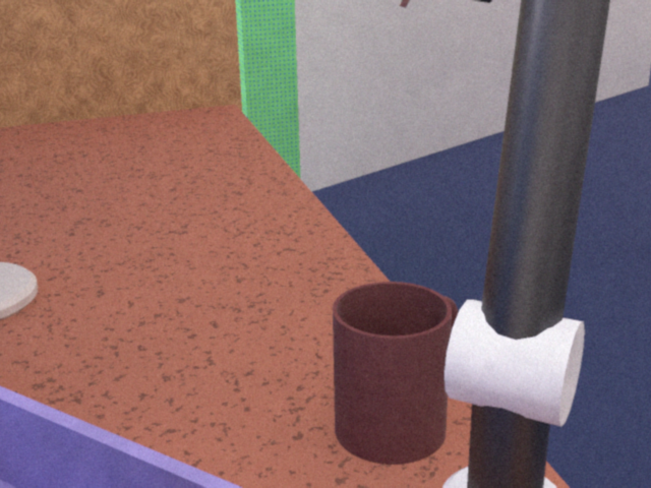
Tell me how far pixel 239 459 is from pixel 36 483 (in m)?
0.136

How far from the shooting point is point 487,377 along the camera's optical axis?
442mm

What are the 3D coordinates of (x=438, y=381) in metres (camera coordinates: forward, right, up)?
(0.573, 0.077, -0.093)

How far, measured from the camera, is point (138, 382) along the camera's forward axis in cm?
68.4

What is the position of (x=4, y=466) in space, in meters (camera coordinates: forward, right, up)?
(0.562, -0.215, -0.149)

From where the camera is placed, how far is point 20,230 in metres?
0.985

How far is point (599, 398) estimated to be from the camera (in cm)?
209.6

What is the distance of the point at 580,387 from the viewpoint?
7.014 feet

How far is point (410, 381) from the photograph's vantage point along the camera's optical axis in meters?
0.558

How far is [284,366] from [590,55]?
1.265 feet

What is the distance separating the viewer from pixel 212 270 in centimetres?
87.4

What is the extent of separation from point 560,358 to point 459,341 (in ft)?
0.173

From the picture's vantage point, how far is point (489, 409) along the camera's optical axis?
45.8cm

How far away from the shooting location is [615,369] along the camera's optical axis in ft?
7.257

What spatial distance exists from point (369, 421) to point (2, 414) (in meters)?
0.240

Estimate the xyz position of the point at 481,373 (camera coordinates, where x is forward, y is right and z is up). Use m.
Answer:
(0.443, 0.082, -0.068)
